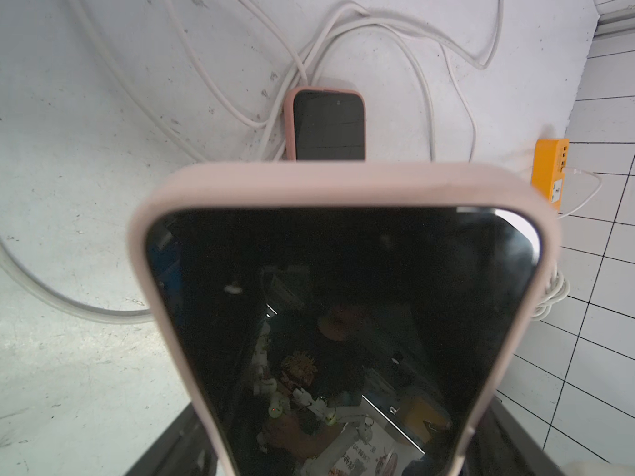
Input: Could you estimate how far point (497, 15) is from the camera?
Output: Somewhere near 347 millimeters.
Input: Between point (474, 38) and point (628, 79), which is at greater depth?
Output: I'd go with point (628, 79).
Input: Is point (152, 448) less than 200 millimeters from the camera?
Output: Yes.
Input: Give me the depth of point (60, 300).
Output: Looks like 175 millimeters.
